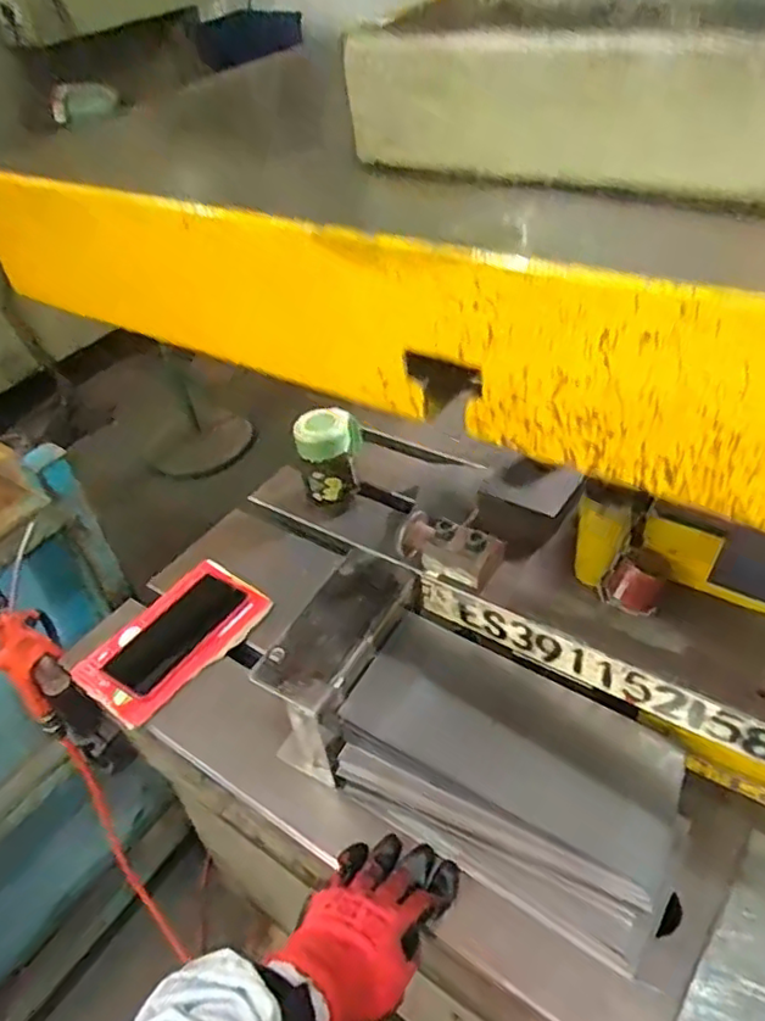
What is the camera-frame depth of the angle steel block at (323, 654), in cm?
65.6
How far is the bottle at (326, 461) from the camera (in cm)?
88.3
